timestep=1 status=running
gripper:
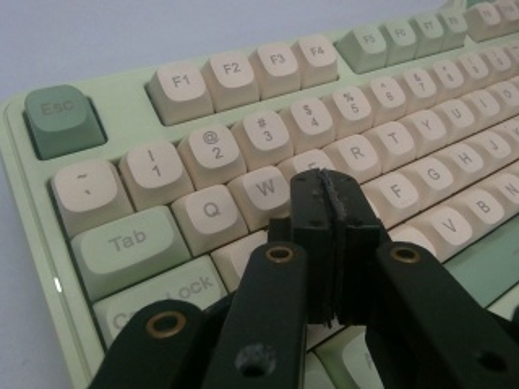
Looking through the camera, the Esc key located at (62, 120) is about 105 mm away.
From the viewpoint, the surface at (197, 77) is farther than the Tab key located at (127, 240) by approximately 26 mm.
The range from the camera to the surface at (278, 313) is 57 mm.
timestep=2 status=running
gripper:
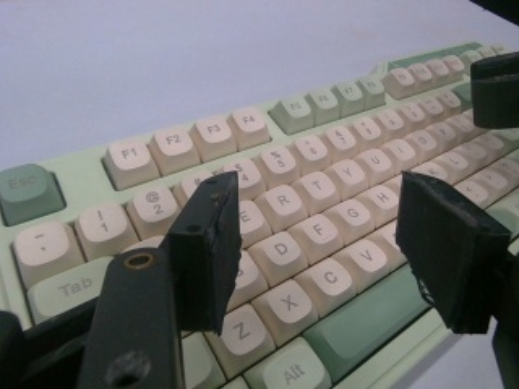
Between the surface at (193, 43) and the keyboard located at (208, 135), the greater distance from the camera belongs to the surface at (193, 43).
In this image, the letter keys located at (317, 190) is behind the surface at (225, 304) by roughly 71 mm.
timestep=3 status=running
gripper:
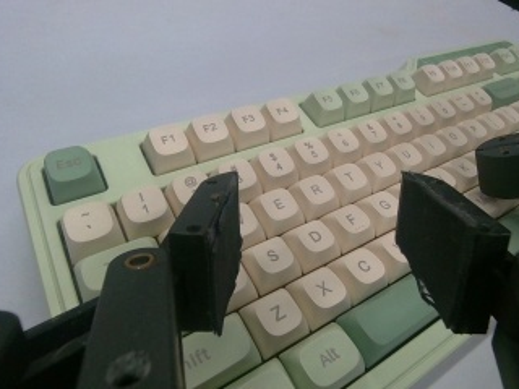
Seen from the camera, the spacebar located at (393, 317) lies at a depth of 118 mm.
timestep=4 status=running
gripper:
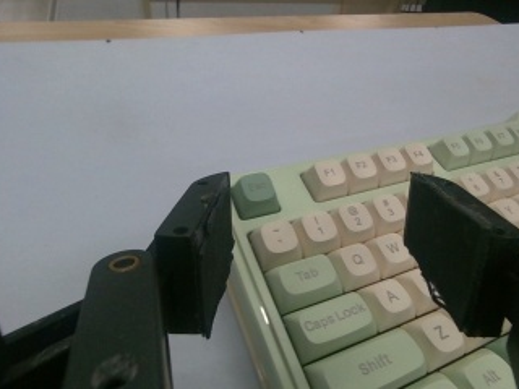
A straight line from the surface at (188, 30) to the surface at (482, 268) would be 394 mm long.
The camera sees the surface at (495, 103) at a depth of 318 mm.
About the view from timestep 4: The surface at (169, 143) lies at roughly 235 mm from the camera.
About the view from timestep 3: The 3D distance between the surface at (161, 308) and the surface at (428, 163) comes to 158 mm.
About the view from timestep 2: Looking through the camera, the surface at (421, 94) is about 223 mm away.
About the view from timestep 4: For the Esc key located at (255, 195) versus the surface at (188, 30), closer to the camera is the Esc key located at (255, 195).
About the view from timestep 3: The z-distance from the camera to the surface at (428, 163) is 173 mm.
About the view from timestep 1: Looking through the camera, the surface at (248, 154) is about 117 mm away.
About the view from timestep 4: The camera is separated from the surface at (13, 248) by 172 mm.
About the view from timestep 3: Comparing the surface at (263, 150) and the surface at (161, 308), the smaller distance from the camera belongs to the surface at (161, 308).
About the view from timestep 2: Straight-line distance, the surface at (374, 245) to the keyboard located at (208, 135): 86 mm.
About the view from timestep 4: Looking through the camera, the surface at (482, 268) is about 64 mm away.
